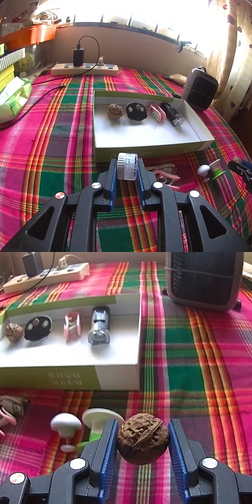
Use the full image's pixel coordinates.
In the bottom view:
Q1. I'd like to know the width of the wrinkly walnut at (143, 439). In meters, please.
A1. 0.030 meters

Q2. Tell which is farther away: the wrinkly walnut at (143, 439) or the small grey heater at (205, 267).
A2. the small grey heater

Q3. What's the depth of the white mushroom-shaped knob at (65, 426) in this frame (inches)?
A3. 6.0 inches

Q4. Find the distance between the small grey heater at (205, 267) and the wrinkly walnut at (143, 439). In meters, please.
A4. 0.256 meters

